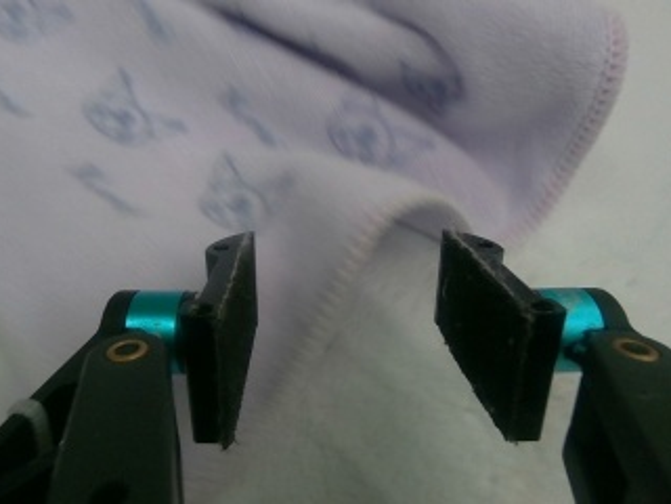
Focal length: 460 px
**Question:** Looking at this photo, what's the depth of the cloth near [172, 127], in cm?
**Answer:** About 14.8 cm

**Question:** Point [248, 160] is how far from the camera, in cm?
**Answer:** About 13.6 cm

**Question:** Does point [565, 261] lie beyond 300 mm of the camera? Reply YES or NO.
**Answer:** NO

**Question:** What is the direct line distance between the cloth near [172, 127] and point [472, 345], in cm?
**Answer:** About 11.6 cm

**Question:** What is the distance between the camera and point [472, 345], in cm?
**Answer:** About 8.9 cm

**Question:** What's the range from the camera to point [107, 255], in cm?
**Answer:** About 11.3 cm

